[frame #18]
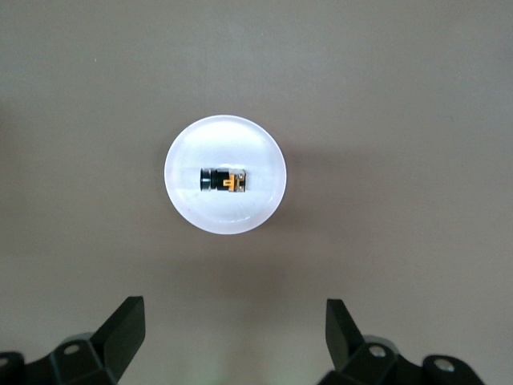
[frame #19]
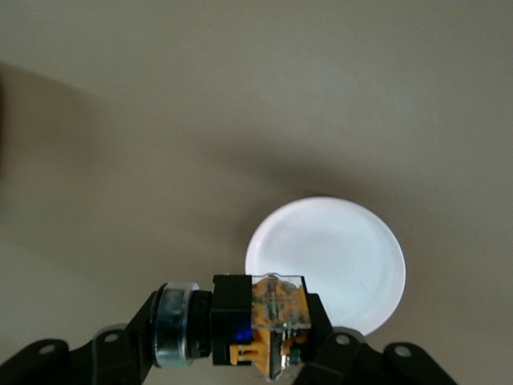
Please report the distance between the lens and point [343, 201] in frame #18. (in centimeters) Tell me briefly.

Roughly 50.3 centimeters.

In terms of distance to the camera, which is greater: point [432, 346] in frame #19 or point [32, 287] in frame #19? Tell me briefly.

I'd go with point [32, 287] in frame #19.

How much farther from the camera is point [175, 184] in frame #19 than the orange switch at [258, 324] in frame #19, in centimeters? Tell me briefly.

Looks like 28.4 centimeters.

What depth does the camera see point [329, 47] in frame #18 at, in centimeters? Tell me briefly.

The camera is 44.1 centimeters from point [329, 47] in frame #18.

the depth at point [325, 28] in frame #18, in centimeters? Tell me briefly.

Its depth is about 43.4 centimeters.

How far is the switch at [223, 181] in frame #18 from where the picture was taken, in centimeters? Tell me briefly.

The camera is 45.3 centimeters from the switch at [223, 181] in frame #18.

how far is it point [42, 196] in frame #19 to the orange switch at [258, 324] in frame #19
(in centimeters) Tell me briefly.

roughly 45.7 centimeters

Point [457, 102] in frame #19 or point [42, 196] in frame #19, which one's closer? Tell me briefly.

The closer one is point [457, 102] in frame #19.

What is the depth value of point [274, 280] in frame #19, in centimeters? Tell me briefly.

Close to 14.3 centimeters.

